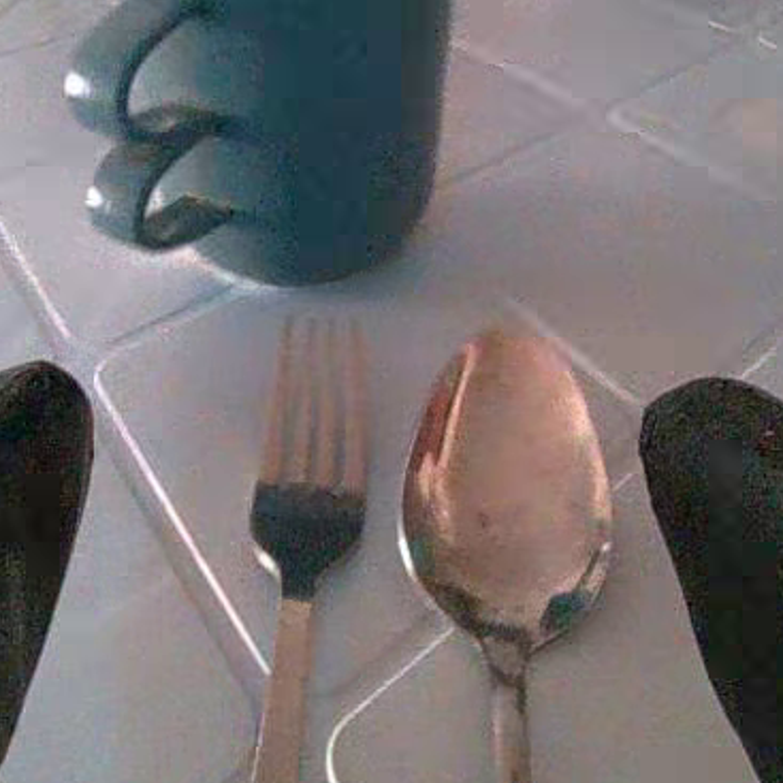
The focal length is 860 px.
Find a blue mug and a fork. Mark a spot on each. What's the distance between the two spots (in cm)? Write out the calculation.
Blue mug: pixel (263, 77), depth ≈ 16.8 cm
Fork: pixel (310, 487), depth ≈ 16.9 cm
Gap in the image plane ≈ 8.0 cm
Depth gap = 16.9 - 16.8 = 0.1 cm
Straight-line distance = √(gap in the image plane² + depth gap²) = √(8.0² + 0.1²) = 8.0 cm
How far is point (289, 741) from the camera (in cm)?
13.3
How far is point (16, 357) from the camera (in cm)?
20.5
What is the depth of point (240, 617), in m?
0.150
